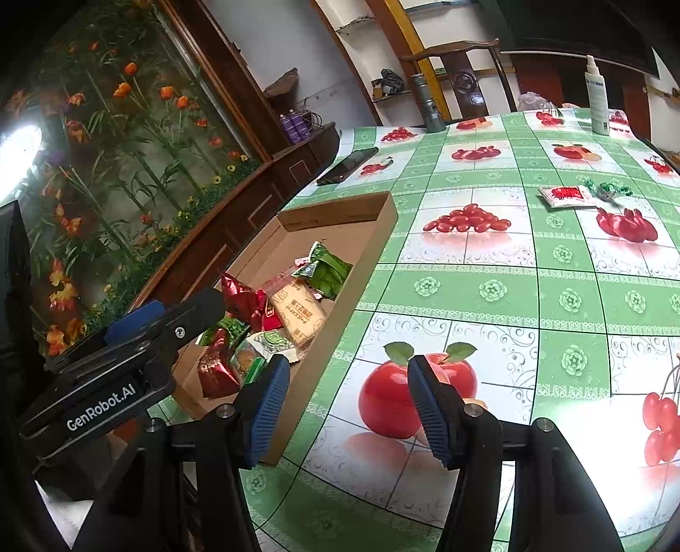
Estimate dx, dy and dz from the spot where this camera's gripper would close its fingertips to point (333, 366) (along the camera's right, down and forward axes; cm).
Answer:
(-1.2, 2.2, 7.3)

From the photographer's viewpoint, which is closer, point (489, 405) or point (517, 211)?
point (489, 405)

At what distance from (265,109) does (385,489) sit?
1.751m

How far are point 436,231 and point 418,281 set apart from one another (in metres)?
0.071

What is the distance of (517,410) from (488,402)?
20 mm

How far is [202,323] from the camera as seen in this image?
0.362 ft

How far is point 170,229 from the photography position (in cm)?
91.1

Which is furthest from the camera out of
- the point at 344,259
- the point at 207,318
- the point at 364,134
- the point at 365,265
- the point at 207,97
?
the point at 207,97

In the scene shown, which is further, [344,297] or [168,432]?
[344,297]

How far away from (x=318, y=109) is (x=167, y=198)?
3.968 feet

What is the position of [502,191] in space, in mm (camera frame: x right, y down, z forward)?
(187, -122, 258)

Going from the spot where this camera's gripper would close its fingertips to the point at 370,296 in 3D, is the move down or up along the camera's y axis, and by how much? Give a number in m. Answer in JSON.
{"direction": "up", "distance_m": 0.033}

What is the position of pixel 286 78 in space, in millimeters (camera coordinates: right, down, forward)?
(-403, -1430, 1280)

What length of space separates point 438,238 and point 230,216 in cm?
111.7

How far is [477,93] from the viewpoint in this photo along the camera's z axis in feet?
2.471

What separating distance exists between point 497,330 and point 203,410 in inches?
10.86

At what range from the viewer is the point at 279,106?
1.335 meters

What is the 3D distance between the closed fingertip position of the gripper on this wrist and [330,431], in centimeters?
7.2

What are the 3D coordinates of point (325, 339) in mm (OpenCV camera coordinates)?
(-16, 36, 197)

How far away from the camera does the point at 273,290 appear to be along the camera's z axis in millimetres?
254

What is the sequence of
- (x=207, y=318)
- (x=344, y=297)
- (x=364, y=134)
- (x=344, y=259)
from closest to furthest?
(x=207, y=318), (x=344, y=297), (x=344, y=259), (x=364, y=134)

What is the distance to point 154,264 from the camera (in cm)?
84.6

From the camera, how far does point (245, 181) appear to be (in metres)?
1.182

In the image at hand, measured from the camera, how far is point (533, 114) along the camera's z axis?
0.367 meters

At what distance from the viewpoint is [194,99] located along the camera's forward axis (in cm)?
90.5

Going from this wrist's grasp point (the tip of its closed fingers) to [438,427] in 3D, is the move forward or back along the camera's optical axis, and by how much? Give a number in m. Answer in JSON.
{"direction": "back", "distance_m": 0.056}
